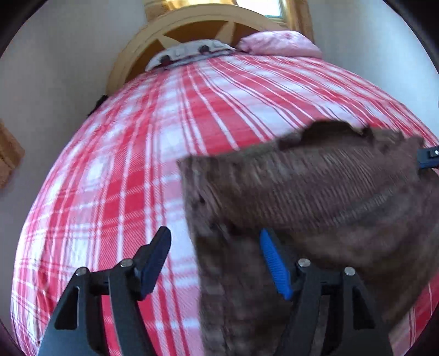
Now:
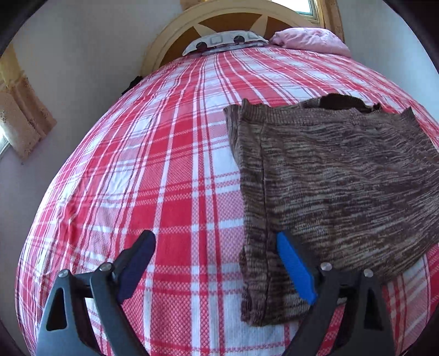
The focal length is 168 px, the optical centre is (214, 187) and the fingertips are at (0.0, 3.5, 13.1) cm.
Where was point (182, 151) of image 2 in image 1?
[134, 221]
